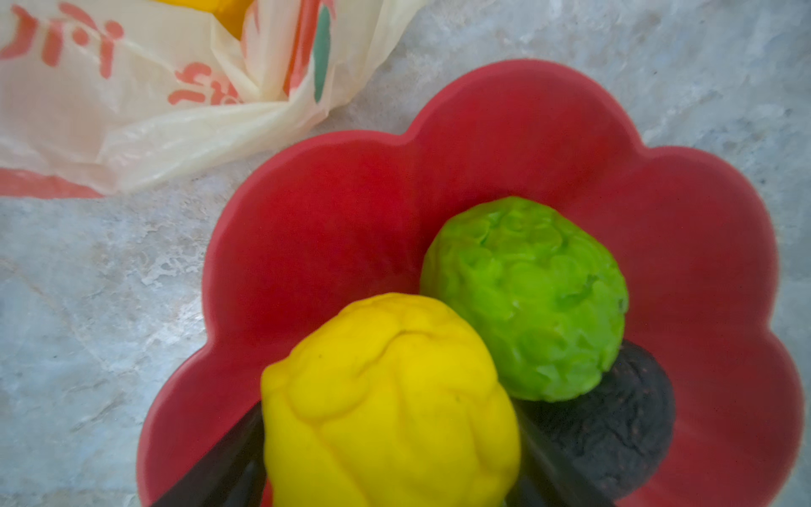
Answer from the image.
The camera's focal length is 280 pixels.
Is the red flower plate at pixel (x=351, y=219) less than 1 inch from the gripper's fingertips?
no
Is the dark avocado at pixel (x=614, y=421) less than 6.3 inches from the gripper's fingertips?
yes
Is the bumpy green citrus at pixel (x=526, y=298) less than 5 inches from the gripper's fingertips?
yes
